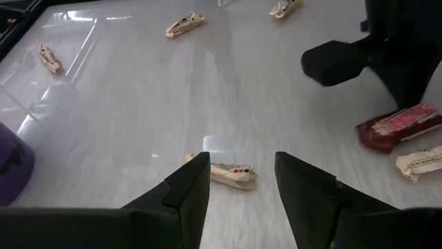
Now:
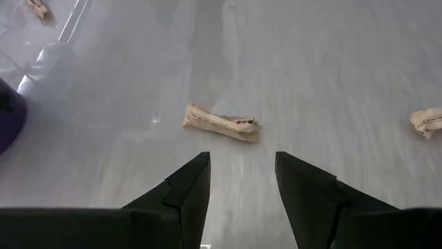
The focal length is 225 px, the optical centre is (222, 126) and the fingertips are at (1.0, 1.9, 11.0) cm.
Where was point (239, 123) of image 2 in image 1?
[236, 172]
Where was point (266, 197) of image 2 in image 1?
[264, 241]
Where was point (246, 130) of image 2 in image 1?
[243, 179]
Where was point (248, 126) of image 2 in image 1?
[245, 175]
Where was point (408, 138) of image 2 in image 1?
[397, 183]
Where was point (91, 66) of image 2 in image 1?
[93, 106]
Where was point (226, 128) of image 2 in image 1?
[224, 178]
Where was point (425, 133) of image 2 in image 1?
[411, 177]
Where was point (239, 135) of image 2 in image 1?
[236, 184]
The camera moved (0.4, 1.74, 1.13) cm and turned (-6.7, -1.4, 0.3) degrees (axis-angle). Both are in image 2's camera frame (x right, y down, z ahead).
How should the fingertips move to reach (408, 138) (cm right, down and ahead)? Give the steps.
Same point in image 1: (397, 183)
Lens distortion: small
Corrected for the turn = (397, 183) rotated by (6.7, 1.4, -0.3) degrees = (402, 156)
Parallax in y = 156 − 138 = 18 px
Pixels from centre = 156 − 126 = 30 px
Depth = (focal length × move down − pixels from centre × move ahead) ÷ parallax = (225 × 1.74 − 30 × 1.13) ÷ 18 = (391.5 − 33.9) ÷ 18 = 357.6 ÷ 18 = 19.9 cm
Right of the camera ≈ 16.7 cm
Down from the camera ≈ 1.1 cm
From the fingertips = (right, down, depth) − fingertips = (16.7, 1.1, 19.9) − (1.0, 1.9, 11.0) = (15.7, -0.8, 8.9) cm
Is that point where the fingertips would close? no
